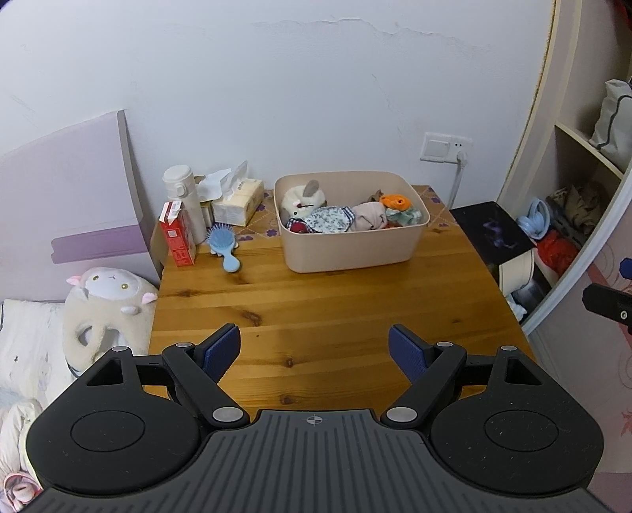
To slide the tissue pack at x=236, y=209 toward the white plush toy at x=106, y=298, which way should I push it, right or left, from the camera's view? left
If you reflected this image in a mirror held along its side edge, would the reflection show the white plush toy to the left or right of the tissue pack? right
